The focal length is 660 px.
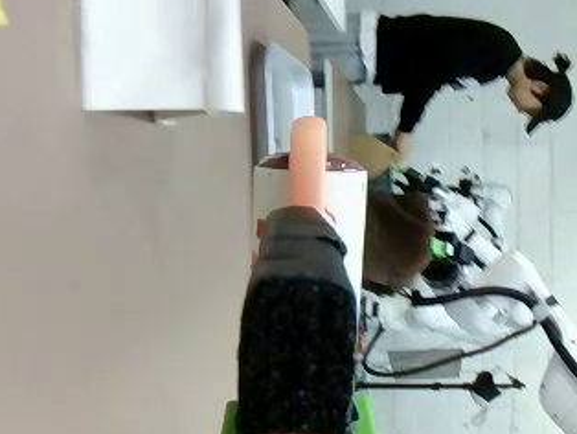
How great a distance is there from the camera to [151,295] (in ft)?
1.750

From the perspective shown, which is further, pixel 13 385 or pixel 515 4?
pixel 515 4

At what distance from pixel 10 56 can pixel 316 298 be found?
31.3 cm

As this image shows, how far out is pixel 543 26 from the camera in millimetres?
4047

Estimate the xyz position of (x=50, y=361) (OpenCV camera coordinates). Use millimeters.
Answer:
(-145, 87, 380)

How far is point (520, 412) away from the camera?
380.5 centimetres

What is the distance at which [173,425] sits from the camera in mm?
566

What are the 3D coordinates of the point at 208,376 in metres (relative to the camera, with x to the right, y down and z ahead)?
(-0.082, 0.162, 0.662)

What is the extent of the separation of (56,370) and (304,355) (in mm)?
329

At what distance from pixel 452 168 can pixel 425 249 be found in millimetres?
3392

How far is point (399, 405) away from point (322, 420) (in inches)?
153.86

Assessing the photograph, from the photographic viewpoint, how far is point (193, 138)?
0.639 m

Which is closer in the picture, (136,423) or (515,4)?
(136,423)

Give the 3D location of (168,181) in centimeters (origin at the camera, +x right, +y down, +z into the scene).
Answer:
(-10.5, -3.2, 57.4)

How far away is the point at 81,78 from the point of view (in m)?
0.426

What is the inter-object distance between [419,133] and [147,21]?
4.027m

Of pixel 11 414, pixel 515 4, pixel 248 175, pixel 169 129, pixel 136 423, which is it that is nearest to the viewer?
pixel 11 414

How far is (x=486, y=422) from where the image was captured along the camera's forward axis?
3.867m

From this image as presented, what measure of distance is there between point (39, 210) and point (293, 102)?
74.3 centimetres

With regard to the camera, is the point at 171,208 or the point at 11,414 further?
the point at 171,208

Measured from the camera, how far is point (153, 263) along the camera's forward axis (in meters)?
0.540

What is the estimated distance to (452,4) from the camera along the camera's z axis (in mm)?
4183

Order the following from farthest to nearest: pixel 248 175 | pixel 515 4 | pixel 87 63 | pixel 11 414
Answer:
pixel 515 4 > pixel 248 175 > pixel 87 63 > pixel 11 414
